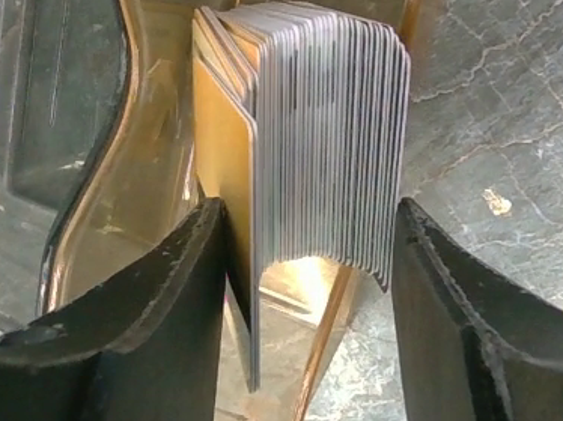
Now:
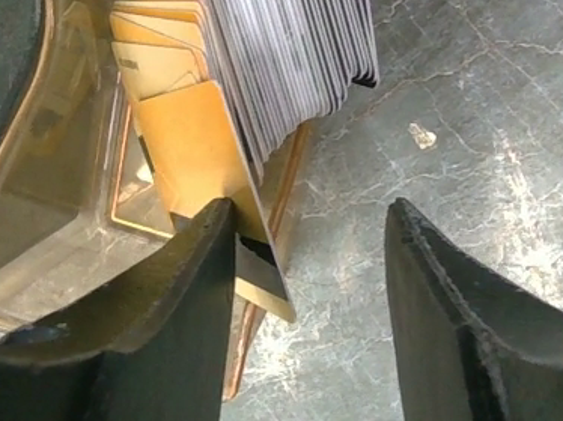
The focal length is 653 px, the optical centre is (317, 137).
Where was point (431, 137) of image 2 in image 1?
[506, 204]
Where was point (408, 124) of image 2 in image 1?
[483, 189]
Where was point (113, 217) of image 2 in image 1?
hidden
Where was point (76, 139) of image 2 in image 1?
[155, 184]
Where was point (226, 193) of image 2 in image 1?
moved
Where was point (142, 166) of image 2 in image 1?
hidden
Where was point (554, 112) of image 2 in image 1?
out of view
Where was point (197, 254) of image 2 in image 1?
on the gripper
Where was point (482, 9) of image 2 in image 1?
out of view
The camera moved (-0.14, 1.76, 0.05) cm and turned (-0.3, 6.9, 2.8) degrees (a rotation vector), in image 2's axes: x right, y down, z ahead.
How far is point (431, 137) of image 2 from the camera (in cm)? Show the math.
In image 1: (506, 204)
Lens distortion: small
With the camera's turn undone = (506, 204) rotated by (0.3, -6.9, -2.8) degrees = (426, 192)
Parallax in y = 192 − 137 = 55 px
Pixels from centre = 192 − 137 = 55 px
Depth = (focal length × move down − pixels from centre × move ahead) ÷ parallax = (653 × 1.76 − 55 × 0.05) ÷ 55 = (1149.28 − 2.75) ÷ 55 = 1146.53 ÷ 55 = 20.8 cm
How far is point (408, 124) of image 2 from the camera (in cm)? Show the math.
In image 1: (483, 189)
Lens distortion: small
With the camera's turn undone = (483, 189) rotated by (0.3, -6.9, -2.8) degrees = (404, 178)
Parallax in y = 178 − 124 = 54 px
Pixels from centre = 178 − 137 = 41 px
Depth = (focal length × move down − pixels from centre × move ahead) ÷ parallax = (653 × 1.76 − 41 × 0.05) ÷ 54 = (1149.28 − 2.05) ÷ 54 = 1147.23 ÷ 54 = 21.2 cm
